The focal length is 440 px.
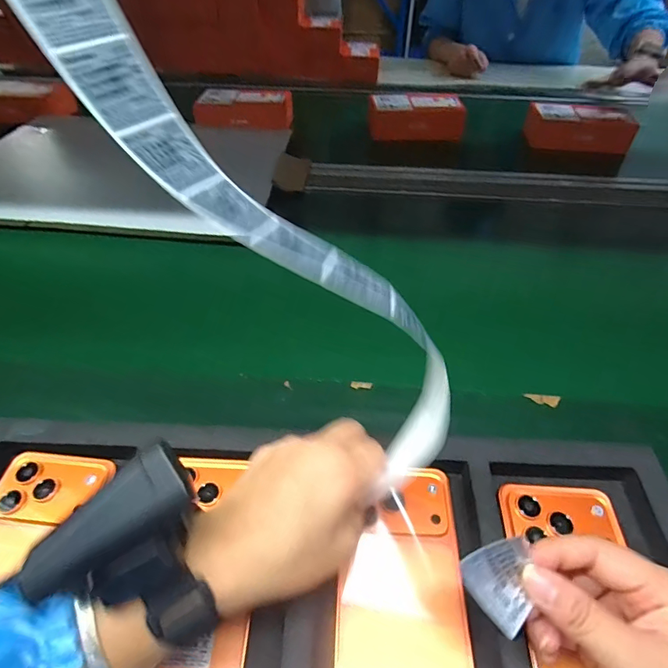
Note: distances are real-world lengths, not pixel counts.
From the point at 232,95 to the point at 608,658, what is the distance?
3.351 feet

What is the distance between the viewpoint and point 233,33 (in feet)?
3.665

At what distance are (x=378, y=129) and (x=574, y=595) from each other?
34.95 inches

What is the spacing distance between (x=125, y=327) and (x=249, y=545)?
1377 millimetres

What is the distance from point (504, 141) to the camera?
134.0 centimetres

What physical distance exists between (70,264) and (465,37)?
1.337 metres

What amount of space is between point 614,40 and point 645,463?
3.863 feet

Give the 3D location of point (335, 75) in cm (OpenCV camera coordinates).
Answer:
(0.3, -67.6, 115.6)

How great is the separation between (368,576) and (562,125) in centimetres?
91.2

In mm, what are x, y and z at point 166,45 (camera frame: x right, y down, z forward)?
(-423, -729, 1118)

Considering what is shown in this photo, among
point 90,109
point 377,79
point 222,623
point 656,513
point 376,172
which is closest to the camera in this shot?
point 90,109

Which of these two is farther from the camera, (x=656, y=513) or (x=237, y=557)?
(x=656, y=513)

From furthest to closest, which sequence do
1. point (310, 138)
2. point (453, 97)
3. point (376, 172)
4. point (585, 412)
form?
point (310, 138) > point (453, 97) > point (376, 172) > point (585, 412)

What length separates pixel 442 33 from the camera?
4.363 feet

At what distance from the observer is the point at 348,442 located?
0.833ft

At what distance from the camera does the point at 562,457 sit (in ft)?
1.041

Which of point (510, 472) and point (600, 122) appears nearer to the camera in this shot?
point (510, 472)

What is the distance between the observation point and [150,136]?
0.691 feet

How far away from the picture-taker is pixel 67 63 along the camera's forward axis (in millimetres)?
186

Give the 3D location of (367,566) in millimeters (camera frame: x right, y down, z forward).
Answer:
(22, 152, 290)

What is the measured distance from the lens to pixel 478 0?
4.165 ft

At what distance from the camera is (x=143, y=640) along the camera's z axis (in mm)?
189

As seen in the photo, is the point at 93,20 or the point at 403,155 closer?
the point at 93,20
